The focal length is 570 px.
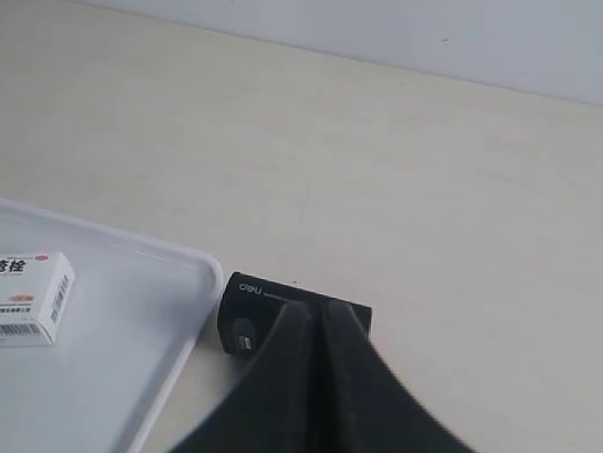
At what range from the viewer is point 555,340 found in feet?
1.342

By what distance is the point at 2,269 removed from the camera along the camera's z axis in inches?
16.50

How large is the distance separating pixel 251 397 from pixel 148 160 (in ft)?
1.591

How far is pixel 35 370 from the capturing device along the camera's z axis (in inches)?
15.90

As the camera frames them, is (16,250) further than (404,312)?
Yes

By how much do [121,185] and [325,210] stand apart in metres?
0.185

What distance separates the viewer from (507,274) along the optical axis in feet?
1.465

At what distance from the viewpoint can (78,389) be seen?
0.395 metres

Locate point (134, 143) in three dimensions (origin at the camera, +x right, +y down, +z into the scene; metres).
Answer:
(-0.161, -0.081, 0.556)

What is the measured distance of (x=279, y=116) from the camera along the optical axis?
582 millimetres

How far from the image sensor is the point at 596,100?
0.578m

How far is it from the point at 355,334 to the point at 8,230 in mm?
461

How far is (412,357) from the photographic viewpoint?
0.402 m

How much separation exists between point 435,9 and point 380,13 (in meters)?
0.058

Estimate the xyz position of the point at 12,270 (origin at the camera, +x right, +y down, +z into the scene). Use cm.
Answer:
(-20.5, 3.0, 41.8)

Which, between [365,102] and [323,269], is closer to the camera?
[323,269]

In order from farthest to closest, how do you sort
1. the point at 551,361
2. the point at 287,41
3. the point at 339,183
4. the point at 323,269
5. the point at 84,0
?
the point at 84,0
the point at 287,41
the point at 339,183
the point at 323,269
the point at 551,361
